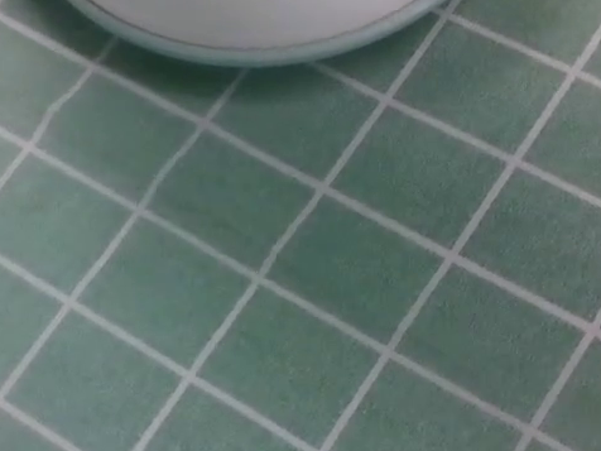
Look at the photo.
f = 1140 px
> For this image, determine the depth of the surface at (181, 172). Report lengths in inches. A rough figure will do. Don't use digits.
fifteen inches
> How far away does the surface at (500, 174) sit from the point where this was shot in inches? A rough figure will do. Don't use digits.
fifteen inches
> So how far is the surface at (408, 286) from the surface at (181, 172) in inches? A rough figure will do. Don't use digits.
three inches
> What's the camera's distance to the surface at (575, 373) in inches? A rough figure will do. Don't use digits.
fourteen inches
> distance camera the surface at (110, 234)
Report lengths in inches. A rough figure will do. Don't use digits.
fifteen inches
> Q: distance between the surface at (500, 174) and the surface at (110, 234) in inches? A rough figure will do. Don't use digits.
five inches
> how far the surface at (543, 145) from the surface at (123, 399)
Report lengths in inches. A rough figure will do. Don't use digits.
six inches
